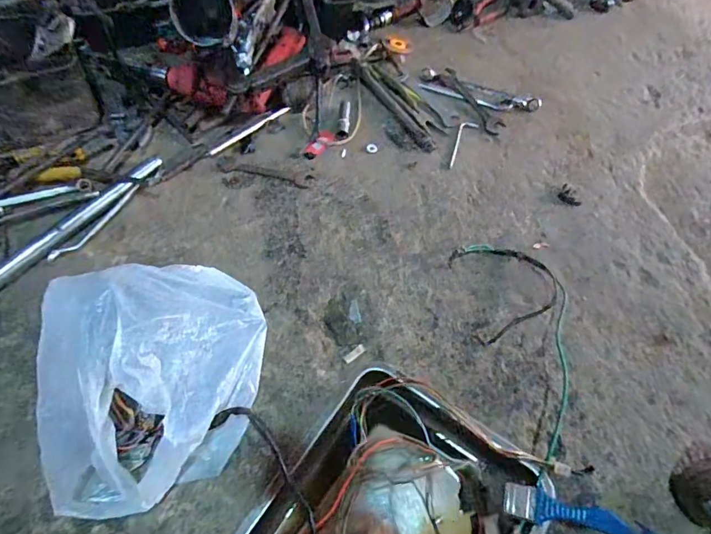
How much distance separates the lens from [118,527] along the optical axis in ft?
1.616

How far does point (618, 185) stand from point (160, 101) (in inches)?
31.74

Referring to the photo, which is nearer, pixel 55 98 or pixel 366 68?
pixel 55 98

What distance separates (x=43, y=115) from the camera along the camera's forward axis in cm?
68.7

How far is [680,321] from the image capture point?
64.4cm

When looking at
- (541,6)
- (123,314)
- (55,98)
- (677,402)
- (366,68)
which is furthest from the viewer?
(541,6)

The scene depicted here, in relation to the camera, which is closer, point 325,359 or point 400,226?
point 325,359

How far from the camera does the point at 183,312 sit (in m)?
0.516

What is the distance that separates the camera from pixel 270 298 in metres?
0.632

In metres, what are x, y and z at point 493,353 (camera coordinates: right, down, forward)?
(0.191, 0.119, 0.608)

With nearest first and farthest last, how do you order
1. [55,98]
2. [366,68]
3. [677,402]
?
[677,402]
[55,98]
[366,68]

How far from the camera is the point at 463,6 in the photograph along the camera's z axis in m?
0.954

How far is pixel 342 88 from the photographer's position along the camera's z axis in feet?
2.725

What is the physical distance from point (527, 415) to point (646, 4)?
3.339ft

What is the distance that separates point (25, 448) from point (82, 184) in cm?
38.5

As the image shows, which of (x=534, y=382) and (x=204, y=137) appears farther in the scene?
(x=204, y=137)

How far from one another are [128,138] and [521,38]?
80.9 cm

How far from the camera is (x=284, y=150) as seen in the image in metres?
0.763

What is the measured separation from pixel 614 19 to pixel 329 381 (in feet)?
3.359

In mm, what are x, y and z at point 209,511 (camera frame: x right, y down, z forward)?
(-165, 277, 501)

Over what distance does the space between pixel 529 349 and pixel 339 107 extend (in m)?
0.516

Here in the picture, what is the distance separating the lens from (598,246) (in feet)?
2.308

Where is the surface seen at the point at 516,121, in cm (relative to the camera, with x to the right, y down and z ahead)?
(30.1, -27.2, 82.9)
